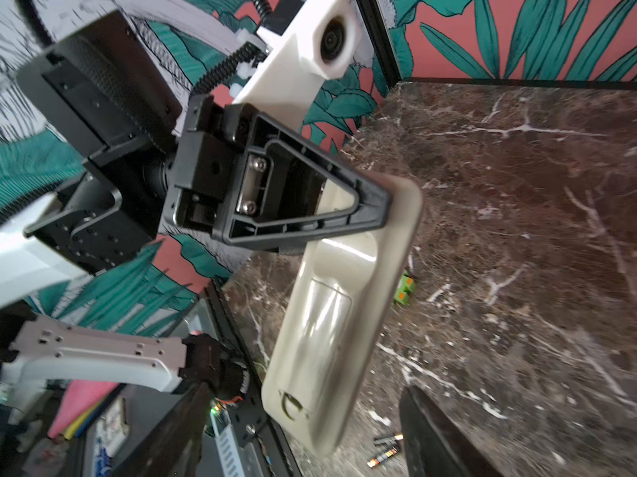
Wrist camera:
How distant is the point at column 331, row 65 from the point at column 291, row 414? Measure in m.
approximately 0.181 meters
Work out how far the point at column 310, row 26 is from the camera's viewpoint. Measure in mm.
approximately 146 millimeters
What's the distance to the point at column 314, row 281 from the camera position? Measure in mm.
approximately 130 millimeters
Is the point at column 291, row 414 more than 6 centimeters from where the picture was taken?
yes
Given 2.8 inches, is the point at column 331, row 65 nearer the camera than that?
no
